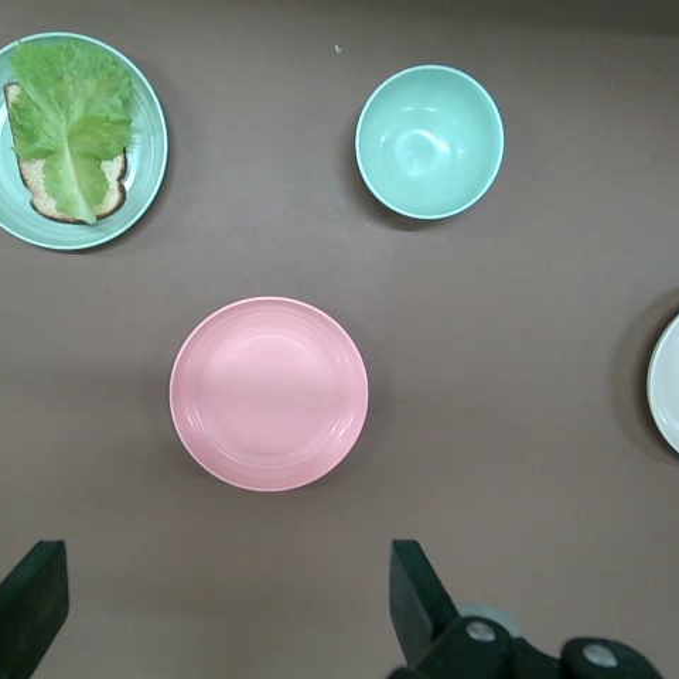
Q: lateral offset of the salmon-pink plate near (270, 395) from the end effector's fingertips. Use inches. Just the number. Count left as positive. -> -0.6
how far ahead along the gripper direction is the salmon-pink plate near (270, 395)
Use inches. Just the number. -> 15.8
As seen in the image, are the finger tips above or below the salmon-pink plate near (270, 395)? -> below
